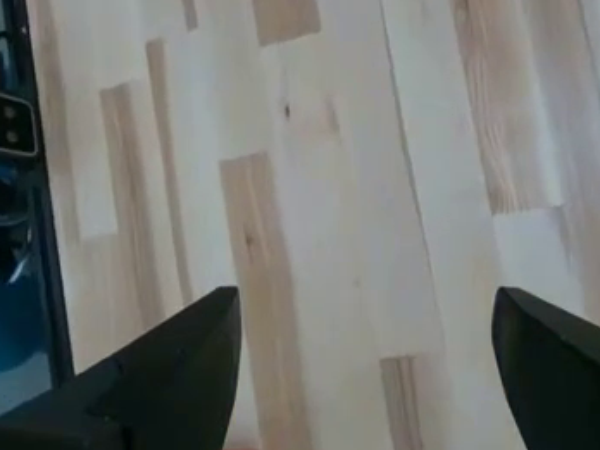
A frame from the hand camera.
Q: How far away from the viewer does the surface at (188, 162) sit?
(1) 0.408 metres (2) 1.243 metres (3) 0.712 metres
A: 1
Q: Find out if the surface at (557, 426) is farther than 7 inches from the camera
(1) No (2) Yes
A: 1
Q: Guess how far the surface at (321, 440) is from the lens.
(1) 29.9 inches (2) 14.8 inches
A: 2
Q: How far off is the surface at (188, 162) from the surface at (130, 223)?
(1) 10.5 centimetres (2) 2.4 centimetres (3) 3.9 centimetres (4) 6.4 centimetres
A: 4
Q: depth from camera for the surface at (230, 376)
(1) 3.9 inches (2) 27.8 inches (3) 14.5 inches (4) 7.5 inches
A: 1
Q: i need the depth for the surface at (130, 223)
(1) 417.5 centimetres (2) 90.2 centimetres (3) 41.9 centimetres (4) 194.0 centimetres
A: 3
